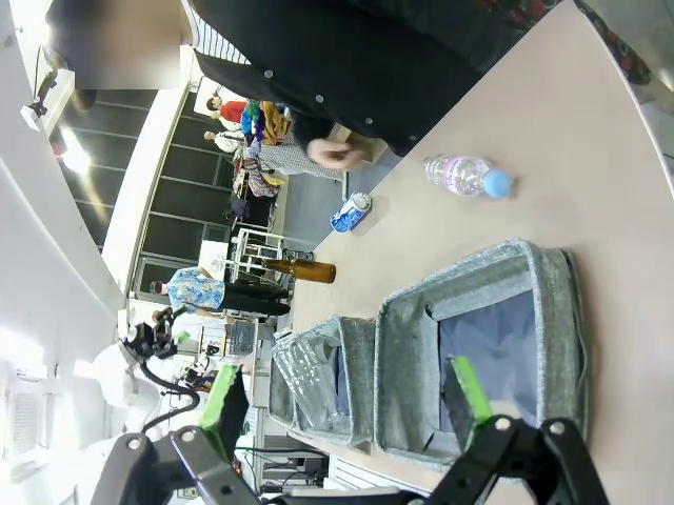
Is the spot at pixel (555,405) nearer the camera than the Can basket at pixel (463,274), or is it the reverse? The spot at pixel (555,405) is closer.
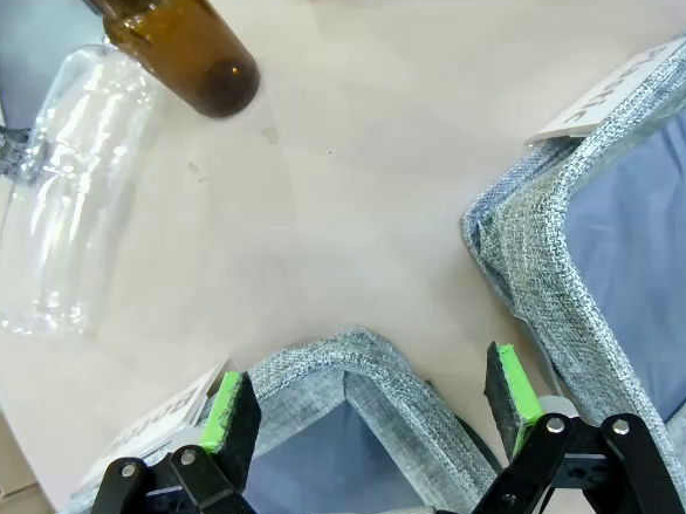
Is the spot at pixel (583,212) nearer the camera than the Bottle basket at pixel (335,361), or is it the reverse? The Bottle basket at pixel (335,361) is closer.
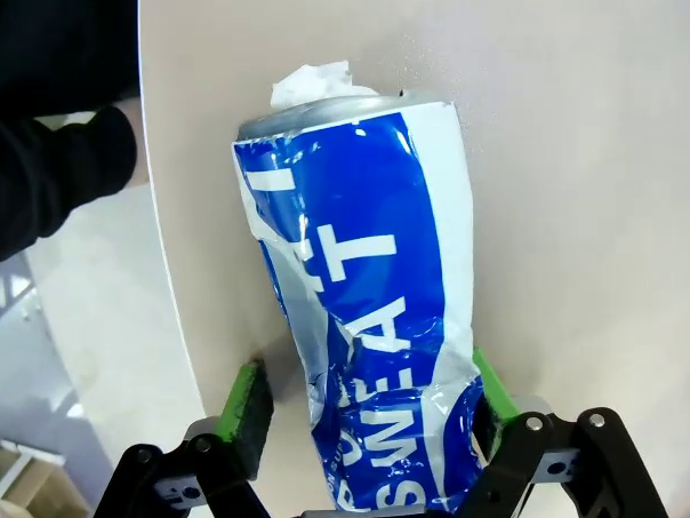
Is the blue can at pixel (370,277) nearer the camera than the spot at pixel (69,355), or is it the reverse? The blue can at pixel (370,277) is closer.
